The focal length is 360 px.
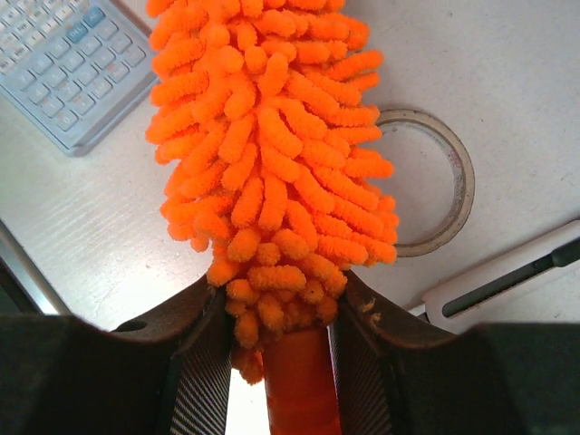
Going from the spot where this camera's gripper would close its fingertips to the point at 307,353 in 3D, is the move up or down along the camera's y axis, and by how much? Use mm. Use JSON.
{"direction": "down", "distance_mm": 23}

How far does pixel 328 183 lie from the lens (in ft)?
0.39

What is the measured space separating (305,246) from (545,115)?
0.23 metres

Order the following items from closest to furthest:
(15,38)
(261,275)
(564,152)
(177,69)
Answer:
(261,275) < (177,69) < (15,38) < (564,152)

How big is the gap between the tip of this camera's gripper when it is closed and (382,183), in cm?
10.7

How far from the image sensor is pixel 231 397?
8.39 inches

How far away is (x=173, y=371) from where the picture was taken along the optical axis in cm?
5.9

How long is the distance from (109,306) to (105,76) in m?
0.13

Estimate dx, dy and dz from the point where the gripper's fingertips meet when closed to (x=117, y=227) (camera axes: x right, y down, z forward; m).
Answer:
(-0.100, -0.014, 0.062)

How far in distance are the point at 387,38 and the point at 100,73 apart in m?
0.18

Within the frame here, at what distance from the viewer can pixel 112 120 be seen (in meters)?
0.21

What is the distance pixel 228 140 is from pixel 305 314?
59 millimetres

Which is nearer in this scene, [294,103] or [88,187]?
[294,103]

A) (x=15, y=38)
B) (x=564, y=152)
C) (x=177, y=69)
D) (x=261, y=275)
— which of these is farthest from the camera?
(x=564, y=152)

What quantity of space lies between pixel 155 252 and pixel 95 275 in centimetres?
3.7

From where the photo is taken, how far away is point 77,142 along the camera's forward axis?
19.9 cm

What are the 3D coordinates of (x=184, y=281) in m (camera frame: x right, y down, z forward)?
(-0.062, 0.036, 0.214)

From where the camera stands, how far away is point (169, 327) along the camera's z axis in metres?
0.07

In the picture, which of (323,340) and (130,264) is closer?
(323,340)

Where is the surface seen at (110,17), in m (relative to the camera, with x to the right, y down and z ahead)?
(-0.101, -0.115, 0.201)

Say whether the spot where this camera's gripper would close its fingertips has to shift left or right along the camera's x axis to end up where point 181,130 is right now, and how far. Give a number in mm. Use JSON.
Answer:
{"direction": "left", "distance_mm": 36}

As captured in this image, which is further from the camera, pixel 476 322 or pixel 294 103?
pixel 476 322

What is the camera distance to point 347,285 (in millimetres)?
109

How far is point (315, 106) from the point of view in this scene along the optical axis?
0.403 ft

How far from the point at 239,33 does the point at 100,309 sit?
17.3 cm

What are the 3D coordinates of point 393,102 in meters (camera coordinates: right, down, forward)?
(0.067, -0.076, 0.230)

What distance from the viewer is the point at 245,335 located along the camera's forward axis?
10.4cm
